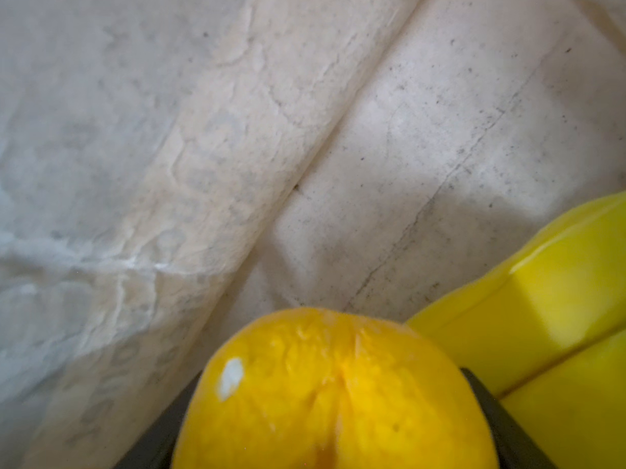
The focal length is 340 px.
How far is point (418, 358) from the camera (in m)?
0.069
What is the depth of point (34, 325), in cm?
7.7
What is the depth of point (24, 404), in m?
0.085
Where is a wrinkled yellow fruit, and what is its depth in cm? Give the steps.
Pixel: (335, 412)
Opposite edges: (189, 407), (478, 407)
Span in the image = 478 − 189 = 289 px
Real span ≈ 5.7 cm
Depth = focal length × real span / span in the image = 340 × 5.7 / 289 = 6.7 cm
